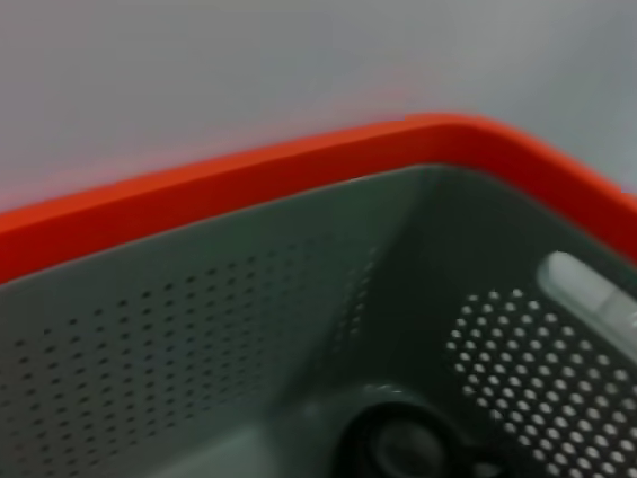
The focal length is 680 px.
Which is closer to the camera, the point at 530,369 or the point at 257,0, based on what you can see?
the point at 257,0

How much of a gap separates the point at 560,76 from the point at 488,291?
0.14 meters

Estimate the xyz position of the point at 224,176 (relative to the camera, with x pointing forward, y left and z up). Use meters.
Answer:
(0.269, 0.036, 0.024)

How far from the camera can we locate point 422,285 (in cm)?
37.3

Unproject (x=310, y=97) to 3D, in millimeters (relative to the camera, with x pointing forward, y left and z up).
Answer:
(284, 3, 58)

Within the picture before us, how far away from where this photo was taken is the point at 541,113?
418mm

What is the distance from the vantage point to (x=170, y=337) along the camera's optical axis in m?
0.31

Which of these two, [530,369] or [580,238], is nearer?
[580,238]

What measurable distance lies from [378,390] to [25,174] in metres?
0.27

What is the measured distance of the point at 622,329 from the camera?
32.4 centimetres

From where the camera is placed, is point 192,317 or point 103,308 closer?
point 103,308

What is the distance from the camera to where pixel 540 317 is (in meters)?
0.34

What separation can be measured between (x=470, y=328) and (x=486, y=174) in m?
0.09

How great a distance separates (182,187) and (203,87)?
0.04 meters

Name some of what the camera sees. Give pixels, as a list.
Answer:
- dark teacup (406, 462)

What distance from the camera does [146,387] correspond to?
32.2cm

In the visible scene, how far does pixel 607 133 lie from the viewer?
1.652 ft

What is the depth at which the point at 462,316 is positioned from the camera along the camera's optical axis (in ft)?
1.23
